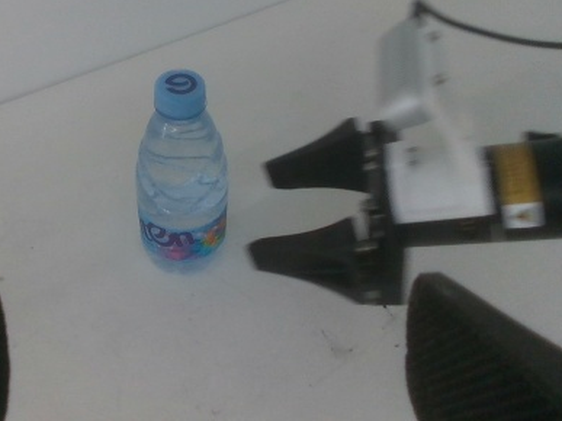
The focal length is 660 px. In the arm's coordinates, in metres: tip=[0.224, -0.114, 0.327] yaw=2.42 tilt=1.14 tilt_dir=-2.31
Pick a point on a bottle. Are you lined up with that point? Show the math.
Bottle: at (185, 174)
Spot straight below the gripper: below the picture
Error right in the picture ~ 0.003 m
Error up in the picture ~ 0.228 m
Picture right, in the arm's axes = (cos(yaw), sin(yaw)) = (cos(2.42), sin(2.42)) = (-0.751, 0.661)
Picture up, in the arm's axes = (-sin(yaw), cos(yaw)) = (-0.661, -0.751)
Move = error right * picture right + error up * picture up = 0.003 * (-0.751, 0.661) + 0.228 * (-0.661, -0.751) = (-0.153, -0.169) m
Target = tip + move = (0.224, -0.114) + (-0.153, -0.169) = (0.071, -0.283) m
Distance to move = sqrt((-0.153)**2 + (-0.169)**2) = 0.228 m
Lined up (within 0.02 m)? 0.228 >= 0.02, so no
